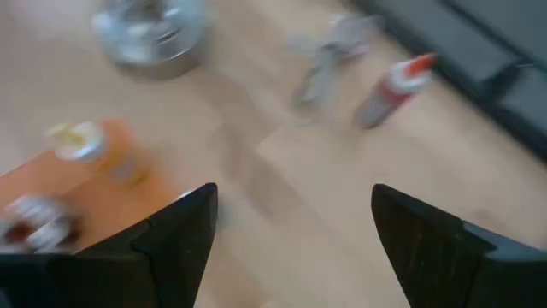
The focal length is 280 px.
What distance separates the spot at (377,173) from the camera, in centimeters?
32.4
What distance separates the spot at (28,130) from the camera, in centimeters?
31.1
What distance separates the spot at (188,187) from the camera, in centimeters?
30.4
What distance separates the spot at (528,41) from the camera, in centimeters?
39.4
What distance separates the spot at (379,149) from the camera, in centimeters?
33.2
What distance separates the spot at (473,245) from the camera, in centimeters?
6.1
